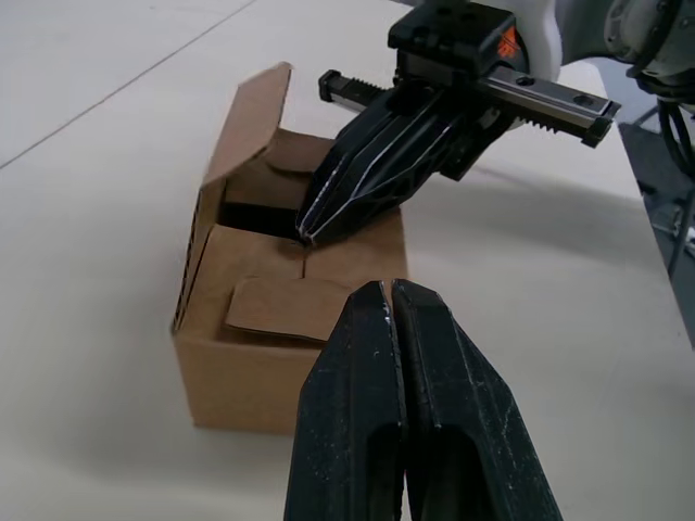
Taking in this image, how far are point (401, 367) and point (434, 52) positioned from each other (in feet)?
0.407

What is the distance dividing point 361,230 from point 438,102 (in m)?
0.055

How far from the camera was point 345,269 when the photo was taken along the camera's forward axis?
0.461ft

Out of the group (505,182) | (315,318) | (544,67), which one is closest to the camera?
(315,318)

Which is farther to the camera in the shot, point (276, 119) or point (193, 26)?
point (193, 26)

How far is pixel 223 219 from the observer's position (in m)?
0.161

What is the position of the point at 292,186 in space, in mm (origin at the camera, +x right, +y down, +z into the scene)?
(-21, -28, 163)

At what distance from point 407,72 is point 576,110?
6.2cm

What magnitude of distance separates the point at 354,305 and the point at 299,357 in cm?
4.6

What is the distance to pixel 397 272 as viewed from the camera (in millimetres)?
143

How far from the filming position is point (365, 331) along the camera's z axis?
0.072 m

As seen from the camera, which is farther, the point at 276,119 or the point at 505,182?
the point at 505,182

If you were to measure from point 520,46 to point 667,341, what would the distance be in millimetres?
183

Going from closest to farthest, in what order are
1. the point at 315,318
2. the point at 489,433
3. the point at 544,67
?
the point at 489,433, the point at 315,318, the point at 544,67

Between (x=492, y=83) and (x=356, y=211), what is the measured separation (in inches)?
2.62

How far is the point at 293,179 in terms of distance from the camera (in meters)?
0.163

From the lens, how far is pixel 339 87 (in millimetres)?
181

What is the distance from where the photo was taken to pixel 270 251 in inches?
5.55

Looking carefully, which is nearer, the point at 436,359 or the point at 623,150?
the point at 436,359

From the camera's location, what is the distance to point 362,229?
151 millimetres

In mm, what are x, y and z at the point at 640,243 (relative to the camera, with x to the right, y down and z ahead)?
(204, -11, 295)

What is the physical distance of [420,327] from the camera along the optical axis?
71 mm

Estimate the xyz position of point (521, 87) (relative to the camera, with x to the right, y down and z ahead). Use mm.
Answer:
(61, -60, 148)
